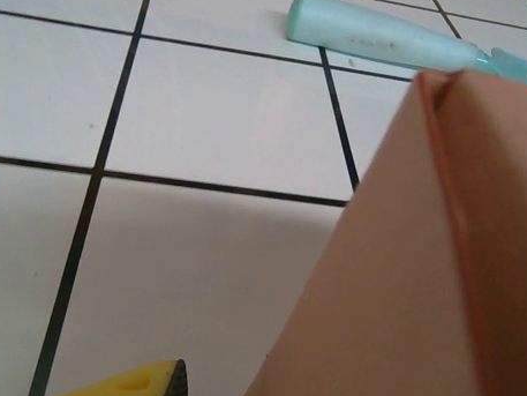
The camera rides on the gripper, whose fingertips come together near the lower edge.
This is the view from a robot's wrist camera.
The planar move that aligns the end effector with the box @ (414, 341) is 2 centimeters to the right and 4 centimeters up.
